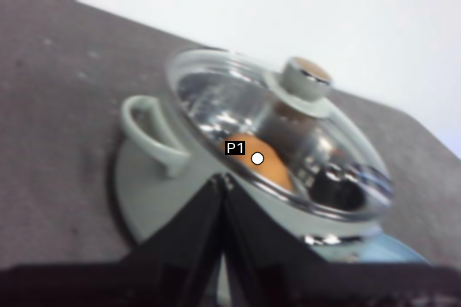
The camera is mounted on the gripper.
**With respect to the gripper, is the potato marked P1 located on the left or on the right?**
right

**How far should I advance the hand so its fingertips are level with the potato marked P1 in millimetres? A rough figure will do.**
209

